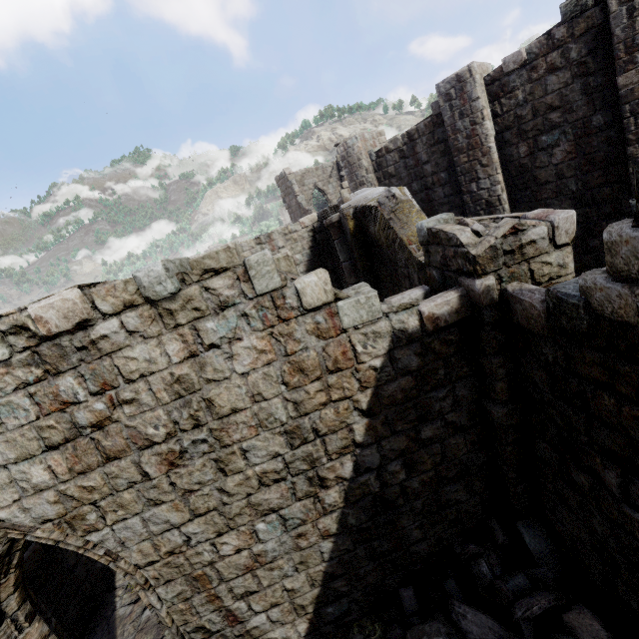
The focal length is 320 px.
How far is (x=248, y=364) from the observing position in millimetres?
4012

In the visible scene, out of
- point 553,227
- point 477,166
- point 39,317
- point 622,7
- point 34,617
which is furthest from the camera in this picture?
point 477,166

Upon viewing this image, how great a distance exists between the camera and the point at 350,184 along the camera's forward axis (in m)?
14.8

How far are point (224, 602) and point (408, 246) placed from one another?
6667 millimetres

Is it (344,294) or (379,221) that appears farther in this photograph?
(379,221)

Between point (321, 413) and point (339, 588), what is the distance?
315cm

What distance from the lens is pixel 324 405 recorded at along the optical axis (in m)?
4.29

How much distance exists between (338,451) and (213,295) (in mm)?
2736

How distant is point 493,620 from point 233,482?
3872 millimetres

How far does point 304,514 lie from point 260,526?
64 centimetres

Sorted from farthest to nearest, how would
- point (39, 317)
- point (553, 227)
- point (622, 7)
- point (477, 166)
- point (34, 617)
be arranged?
point (477, 166) → point (622, 7) → point (34, 617) → point (553, 227) → point (39, 317)

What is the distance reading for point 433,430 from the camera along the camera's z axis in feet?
15.3

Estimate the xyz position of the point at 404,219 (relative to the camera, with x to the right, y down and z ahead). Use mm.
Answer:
(1710, -2010, 6398)

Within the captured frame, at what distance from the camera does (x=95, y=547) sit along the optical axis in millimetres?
4199

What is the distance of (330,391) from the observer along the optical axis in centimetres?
425

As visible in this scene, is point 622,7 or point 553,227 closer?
point 553,227

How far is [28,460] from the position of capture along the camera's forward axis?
384 centimetres

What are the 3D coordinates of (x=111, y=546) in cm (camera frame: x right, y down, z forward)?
(-280, 305, 430)

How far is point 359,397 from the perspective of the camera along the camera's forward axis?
4.34m

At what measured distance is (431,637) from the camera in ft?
13.8

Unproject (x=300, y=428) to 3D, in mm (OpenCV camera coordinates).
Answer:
(-263, 1476, 4312)

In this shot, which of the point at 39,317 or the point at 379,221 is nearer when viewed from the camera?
the point at 39,317

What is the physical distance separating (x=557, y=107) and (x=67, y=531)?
14.1 metres
